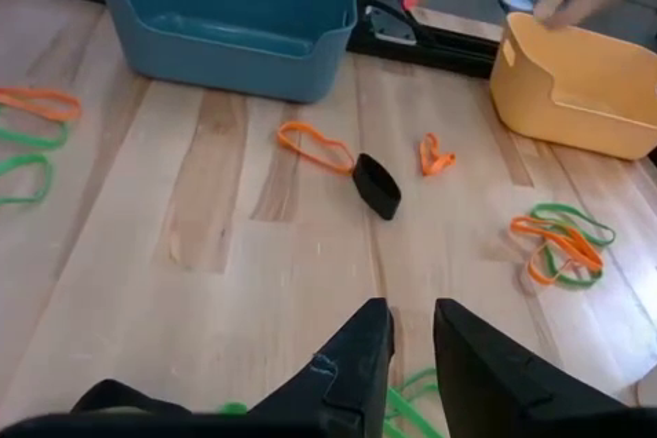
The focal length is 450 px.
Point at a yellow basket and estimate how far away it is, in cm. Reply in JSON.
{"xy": [588, 94], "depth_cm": 55.7}
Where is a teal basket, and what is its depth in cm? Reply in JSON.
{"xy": [211, 28], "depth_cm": 46.4}
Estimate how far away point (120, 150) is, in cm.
32.4
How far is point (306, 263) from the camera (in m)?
0.297
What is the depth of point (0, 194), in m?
0.274
